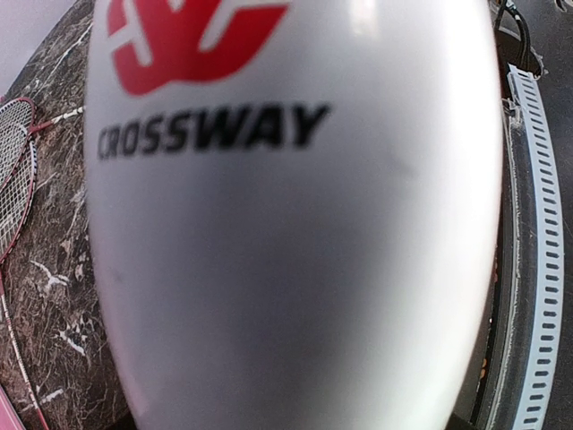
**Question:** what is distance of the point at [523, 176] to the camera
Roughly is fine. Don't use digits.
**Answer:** two hundred thirty-two millimetres

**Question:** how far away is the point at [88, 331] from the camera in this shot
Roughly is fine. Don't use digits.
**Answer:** two hundred thirty-three millimetres

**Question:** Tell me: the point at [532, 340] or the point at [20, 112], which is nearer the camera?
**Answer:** the point at [532, 340]

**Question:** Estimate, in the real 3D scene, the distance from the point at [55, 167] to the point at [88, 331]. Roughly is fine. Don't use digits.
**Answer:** two hundred millimetres

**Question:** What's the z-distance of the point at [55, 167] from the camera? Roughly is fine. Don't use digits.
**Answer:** two hundred ninety-eight millimetres

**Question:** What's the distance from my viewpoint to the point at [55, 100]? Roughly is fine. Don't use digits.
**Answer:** three hundred thirty-nine millimetres

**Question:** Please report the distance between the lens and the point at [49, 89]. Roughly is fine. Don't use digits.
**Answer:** three hundred fifty-two millimetres

